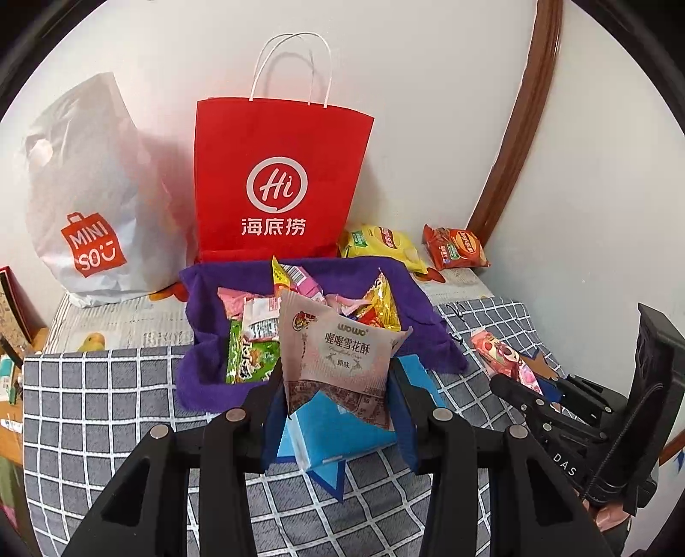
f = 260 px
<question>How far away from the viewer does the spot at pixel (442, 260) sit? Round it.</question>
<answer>About 0.56 m</answer>
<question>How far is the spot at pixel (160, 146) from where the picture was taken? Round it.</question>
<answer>About 0.29 m</answer>
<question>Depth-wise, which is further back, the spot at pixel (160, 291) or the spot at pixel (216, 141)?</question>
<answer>The spot at pixel (160, 291)</answer>
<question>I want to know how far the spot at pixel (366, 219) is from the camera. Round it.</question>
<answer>About 0.55 m</answer>
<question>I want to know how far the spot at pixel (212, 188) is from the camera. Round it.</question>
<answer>About 0.29 m</answer>
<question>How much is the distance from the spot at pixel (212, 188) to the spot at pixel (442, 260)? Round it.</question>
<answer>About 0.48 m</answer>
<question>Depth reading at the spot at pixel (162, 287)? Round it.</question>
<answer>About 0.34 m</answer>
